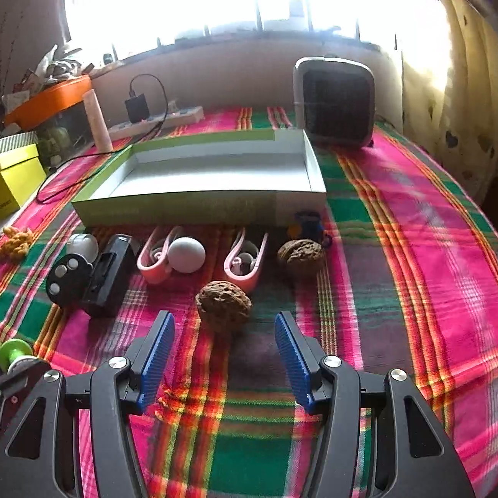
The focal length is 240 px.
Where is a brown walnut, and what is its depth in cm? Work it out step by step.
Location: (223, 304)
Endpoints: (203, 286), (242, 325)
Size in the image = sqrt((242 - 203)**2 + (325 - 286)**2) = 55 px
True size ~ 2.9 cm
Distance from the camera = focal length * true size / size in the image = 240 * 2.9 / 55 = 12.7 cm
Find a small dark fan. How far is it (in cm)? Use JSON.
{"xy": [337, 103], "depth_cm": 23.5}
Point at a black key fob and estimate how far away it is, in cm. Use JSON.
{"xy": [67, 279], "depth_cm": 15.7}
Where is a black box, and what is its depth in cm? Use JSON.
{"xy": [107, 276], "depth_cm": 15.1}
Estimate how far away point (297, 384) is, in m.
0.076
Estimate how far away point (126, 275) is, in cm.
16.4
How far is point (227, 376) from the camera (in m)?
0.114
